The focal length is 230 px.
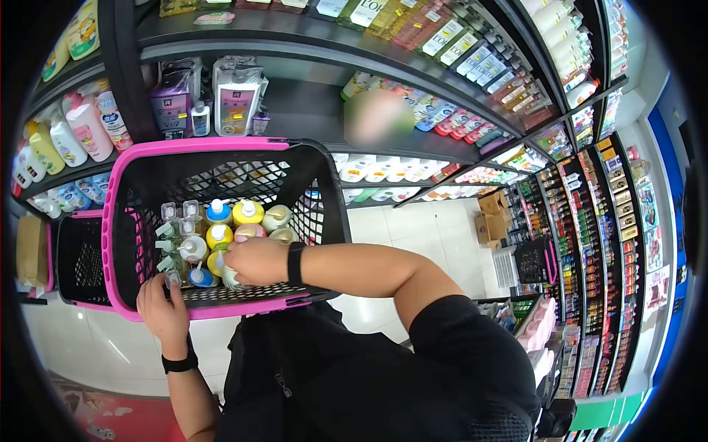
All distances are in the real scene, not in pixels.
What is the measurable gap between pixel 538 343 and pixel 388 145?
58.28 inches

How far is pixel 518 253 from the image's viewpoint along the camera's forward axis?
2.124 m

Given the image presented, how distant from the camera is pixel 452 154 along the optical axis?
111.2 cm

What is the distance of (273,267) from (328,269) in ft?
0.270

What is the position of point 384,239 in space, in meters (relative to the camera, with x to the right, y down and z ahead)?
(0.217, 0.164, 1.678)

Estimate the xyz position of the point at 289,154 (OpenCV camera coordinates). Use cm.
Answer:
(-16.4, -15.9, 54.0)

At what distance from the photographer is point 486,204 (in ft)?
7.464

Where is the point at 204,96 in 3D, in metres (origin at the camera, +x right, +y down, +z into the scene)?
(-0.374, -0.301, 0.412)

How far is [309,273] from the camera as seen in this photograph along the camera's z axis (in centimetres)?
32.2

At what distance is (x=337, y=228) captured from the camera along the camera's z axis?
52.3 cm

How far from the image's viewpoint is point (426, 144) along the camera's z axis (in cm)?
100.3

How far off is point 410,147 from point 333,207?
1.981 feet

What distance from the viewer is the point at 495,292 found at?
2.308 meters

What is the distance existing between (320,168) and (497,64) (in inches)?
26.03

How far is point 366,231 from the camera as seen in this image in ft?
5.385

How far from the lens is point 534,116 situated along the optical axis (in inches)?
33.22
